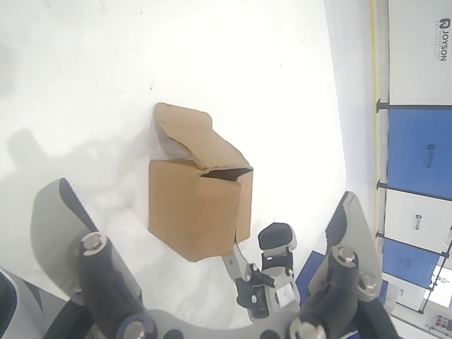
1. Planning a pinch grasp on the cardboard seen at (200, 197): how wide is it?
4.3 inches
2. Camera distance of the cardboard seen at (200, 197)?
7.9 inches
